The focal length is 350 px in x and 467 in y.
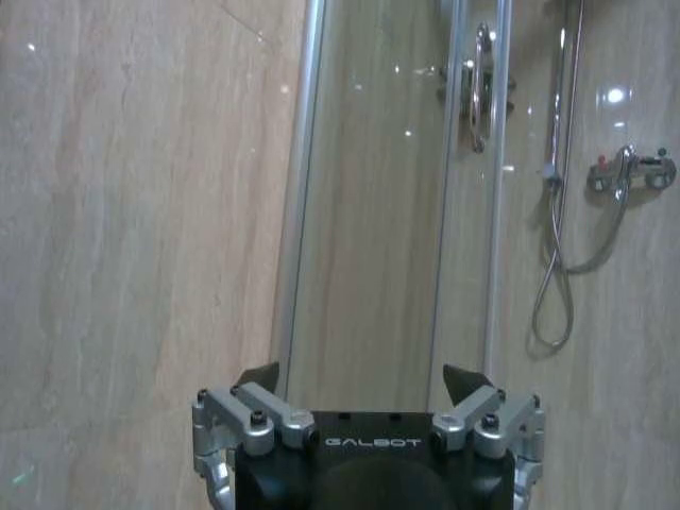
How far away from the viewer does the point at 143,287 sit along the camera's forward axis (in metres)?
0.591

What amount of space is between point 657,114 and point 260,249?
1194mm

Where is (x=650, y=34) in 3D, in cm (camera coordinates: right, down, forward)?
(94.7, -52.3, 106.4)

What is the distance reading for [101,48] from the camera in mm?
535

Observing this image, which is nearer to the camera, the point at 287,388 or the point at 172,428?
the point at 172,428

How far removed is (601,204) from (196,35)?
118.6 centimetres

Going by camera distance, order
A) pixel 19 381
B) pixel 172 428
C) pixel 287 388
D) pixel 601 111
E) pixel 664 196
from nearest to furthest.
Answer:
pixel 19 381, pixel 172 428, pixel 287 388, pixel 664 196, pixel 601 111

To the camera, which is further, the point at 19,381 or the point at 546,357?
the point at 546,357

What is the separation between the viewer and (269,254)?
77.3cm

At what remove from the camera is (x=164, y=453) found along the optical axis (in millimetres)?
624

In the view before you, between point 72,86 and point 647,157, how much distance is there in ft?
4.446

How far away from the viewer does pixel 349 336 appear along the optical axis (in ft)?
2.170

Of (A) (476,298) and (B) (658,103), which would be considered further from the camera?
(B) (658,103)

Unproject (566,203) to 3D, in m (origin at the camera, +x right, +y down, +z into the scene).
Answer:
(0.742, -0.143, 1.144)

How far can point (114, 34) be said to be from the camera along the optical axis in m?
0.546

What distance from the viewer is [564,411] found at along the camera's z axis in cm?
107.2

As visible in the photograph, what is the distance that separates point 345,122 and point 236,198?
0.841 ft

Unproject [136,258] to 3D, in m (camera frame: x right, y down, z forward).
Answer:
(-0.347, -0.003, 0.580)

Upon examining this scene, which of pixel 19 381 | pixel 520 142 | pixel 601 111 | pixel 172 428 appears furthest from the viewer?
pixel 520 142

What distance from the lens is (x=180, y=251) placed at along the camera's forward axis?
631mm

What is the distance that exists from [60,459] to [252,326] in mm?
344

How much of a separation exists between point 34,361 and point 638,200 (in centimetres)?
144.7

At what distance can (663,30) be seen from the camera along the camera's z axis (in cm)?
104.7
